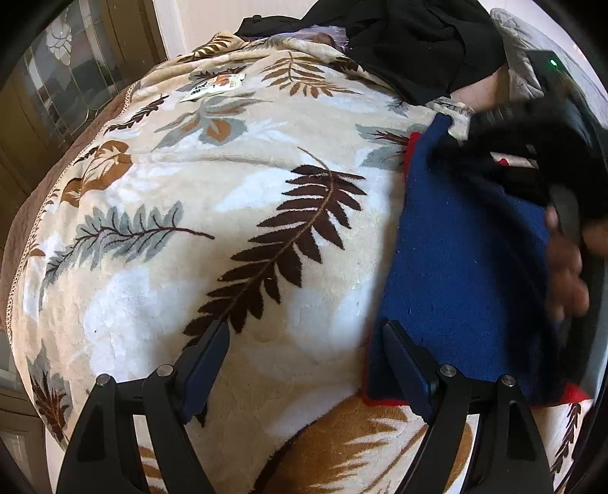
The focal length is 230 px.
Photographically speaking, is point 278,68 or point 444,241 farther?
point 278,68

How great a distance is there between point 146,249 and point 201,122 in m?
0.18

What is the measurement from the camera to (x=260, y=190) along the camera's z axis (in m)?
0.18

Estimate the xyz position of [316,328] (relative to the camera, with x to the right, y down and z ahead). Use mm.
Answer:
(8, 39, 132)

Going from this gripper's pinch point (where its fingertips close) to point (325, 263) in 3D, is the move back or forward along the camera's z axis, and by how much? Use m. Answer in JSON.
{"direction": "forward", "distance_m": 0.020}

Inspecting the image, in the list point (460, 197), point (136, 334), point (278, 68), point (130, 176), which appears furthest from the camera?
point (278, 68)

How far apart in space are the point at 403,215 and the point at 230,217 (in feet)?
0.42

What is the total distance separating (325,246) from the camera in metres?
0.16

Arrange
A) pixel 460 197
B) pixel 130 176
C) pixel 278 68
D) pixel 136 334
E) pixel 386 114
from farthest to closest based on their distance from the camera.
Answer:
pixel 278 68
pixel 386 114
pixel 130 176
pixel 460 197
pixel 136 334

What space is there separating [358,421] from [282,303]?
0.09m

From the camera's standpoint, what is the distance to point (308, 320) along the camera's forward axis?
0.14m

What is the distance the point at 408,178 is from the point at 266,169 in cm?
11.9

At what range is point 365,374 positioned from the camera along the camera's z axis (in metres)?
0.12

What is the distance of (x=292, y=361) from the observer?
0.12m

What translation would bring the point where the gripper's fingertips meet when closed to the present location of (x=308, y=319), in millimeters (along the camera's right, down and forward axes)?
(3, -1, 4)

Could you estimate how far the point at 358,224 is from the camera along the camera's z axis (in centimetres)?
16.5

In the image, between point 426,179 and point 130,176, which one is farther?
point 130,176

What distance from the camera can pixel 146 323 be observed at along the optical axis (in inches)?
5.02

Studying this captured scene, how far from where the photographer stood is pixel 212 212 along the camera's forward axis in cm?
17.1

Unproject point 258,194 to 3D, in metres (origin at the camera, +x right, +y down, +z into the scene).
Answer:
(-0.035, -0.052, 0.177)

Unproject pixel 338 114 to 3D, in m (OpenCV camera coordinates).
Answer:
(0.042, -0.176, 0.239)

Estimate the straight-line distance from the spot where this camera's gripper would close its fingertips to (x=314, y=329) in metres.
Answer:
0.008

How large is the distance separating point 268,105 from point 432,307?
0.908 feet

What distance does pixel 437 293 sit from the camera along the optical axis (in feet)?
0.41

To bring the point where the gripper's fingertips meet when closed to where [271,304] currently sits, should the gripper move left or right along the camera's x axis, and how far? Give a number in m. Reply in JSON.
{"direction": "left", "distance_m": 0.019}

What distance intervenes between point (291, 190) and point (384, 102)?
0.24 m

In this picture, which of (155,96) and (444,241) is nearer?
(444,241)
